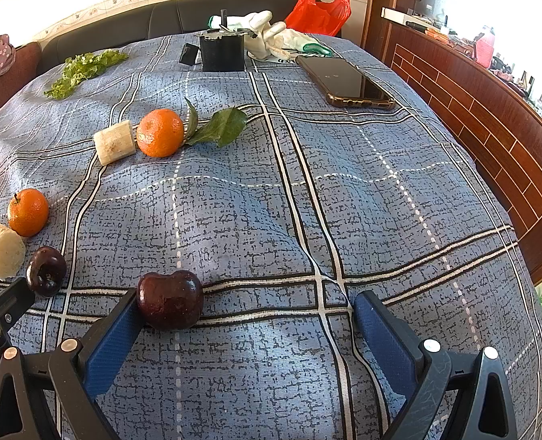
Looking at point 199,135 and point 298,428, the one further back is point 199,135.
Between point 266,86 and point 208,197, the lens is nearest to point 208,197.
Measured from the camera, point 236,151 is 17.6 cm away.
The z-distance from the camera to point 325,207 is 14.4 cm.
